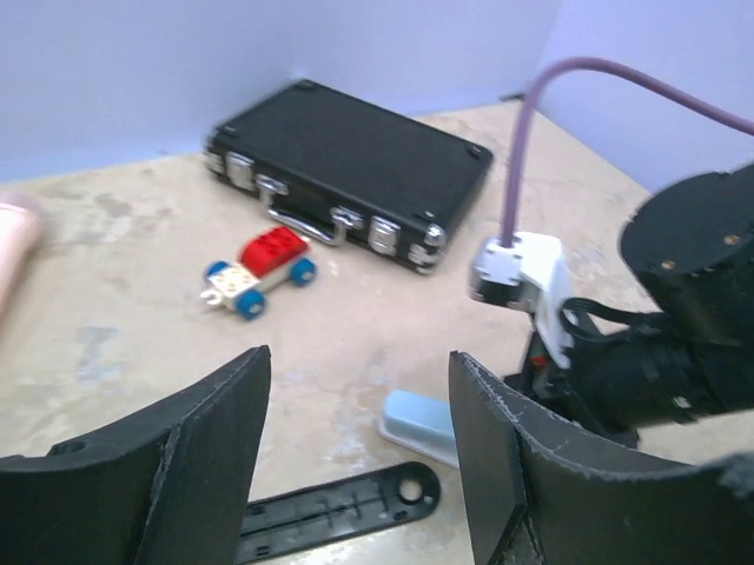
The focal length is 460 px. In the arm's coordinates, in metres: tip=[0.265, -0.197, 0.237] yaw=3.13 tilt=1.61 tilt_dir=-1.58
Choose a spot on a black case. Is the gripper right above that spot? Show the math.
Black case: pixel (344, 170)
Spot straight below the gripper: (327, 552)
Gap right in the image ≈ -0.013 m (measured in the arm's xy plane; from this camera angle, the point appears right of the landing spot)
Gap up in the image ≈ 0.357 m
Image right, in the arm's axes = (cos(yaw), sin(yaw)) = (cos(3.13), sin(3.13)) = (-1.000, 0.012)
Image up, in the arm's axes = (-sin(yaw), cos(yaw)) = (-0.012, -1.000)
Move = gap right · image right + gap up · image up = -0.013 · (-1.000, 0.012) + 0.357 · (-0.012, -1.000) = (0.009, -0.357) m
New position = tip + move = (0.265, -0.197) + (0.009, -0.357) = (0.274, -0.554) m
Distance to move = √(0.009² + (-0.357)²) = 0.357 m
Lined up (within 0.02 m)? 0.357 ≥ 0.02, so no
